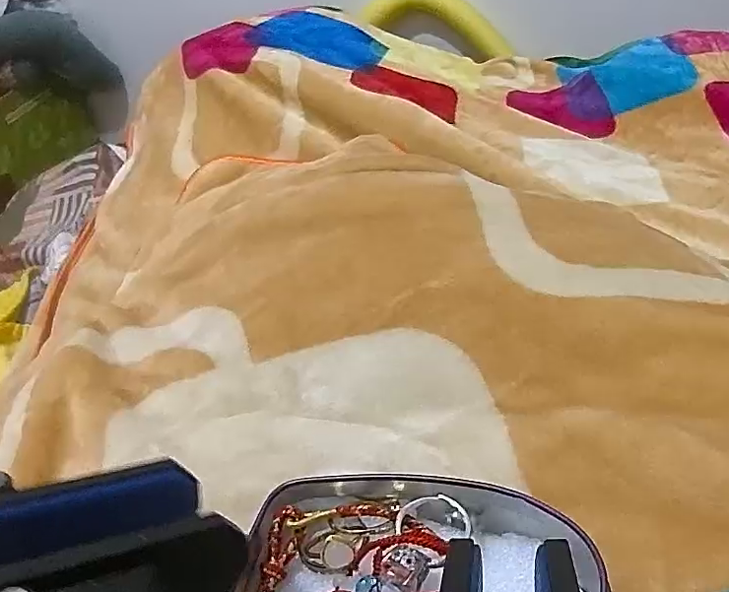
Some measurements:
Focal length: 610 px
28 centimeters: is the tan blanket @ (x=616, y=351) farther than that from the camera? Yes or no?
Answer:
No
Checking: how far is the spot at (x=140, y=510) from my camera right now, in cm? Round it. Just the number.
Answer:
12
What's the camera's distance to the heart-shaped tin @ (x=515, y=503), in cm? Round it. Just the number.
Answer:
15
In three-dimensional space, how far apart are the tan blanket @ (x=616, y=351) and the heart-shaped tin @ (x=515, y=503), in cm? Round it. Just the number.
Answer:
9
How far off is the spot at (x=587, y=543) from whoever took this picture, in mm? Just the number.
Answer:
129
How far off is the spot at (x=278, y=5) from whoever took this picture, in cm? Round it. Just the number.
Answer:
137
